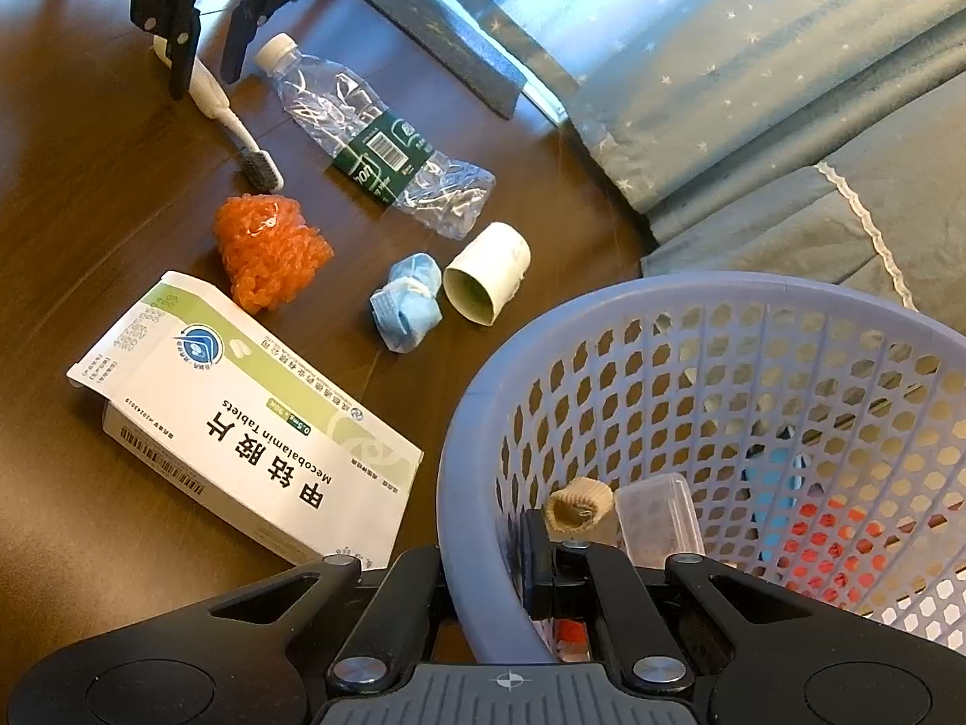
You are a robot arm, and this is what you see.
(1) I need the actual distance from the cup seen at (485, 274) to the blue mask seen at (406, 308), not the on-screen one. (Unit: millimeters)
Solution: 93 millimeters.
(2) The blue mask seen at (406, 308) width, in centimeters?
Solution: 4.3 centimeters.
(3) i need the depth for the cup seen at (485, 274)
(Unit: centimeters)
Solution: 38.1 centimeters.
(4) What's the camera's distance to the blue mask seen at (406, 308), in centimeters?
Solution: 31.5 centimeters.
